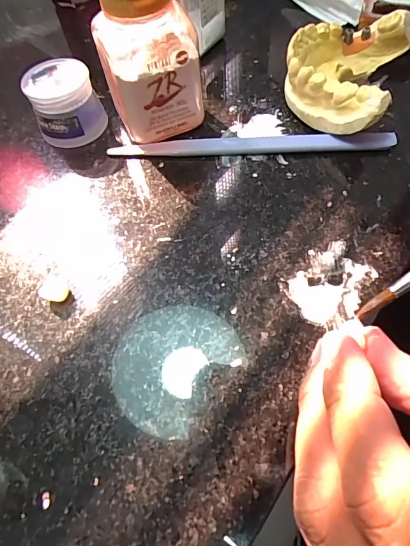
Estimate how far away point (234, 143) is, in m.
0.179
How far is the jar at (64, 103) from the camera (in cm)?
19.0
